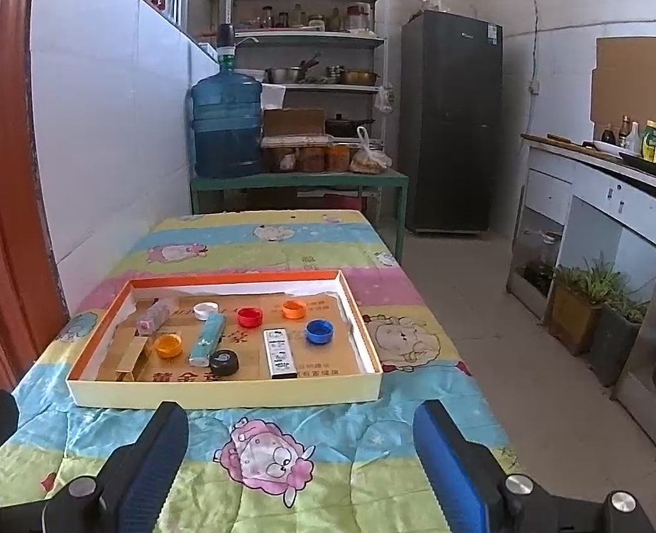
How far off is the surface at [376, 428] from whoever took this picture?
32.0 cm.
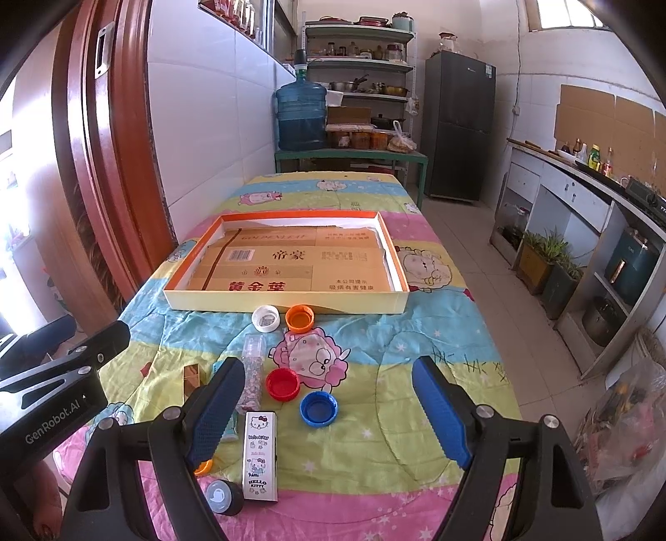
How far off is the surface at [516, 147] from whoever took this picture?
102.9 cm.
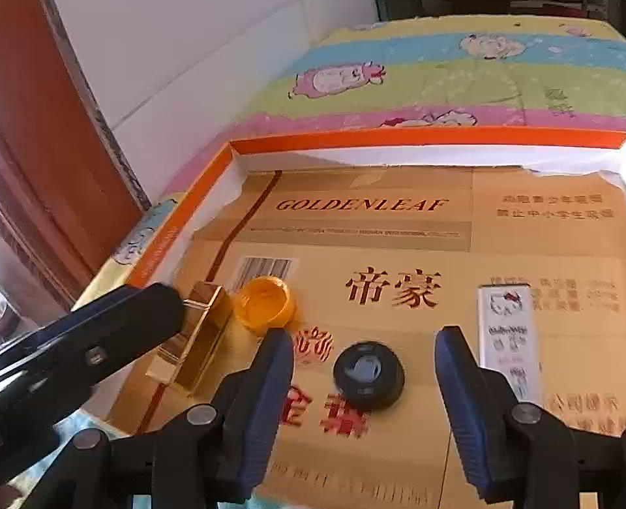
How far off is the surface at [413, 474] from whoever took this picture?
13.9 cm.
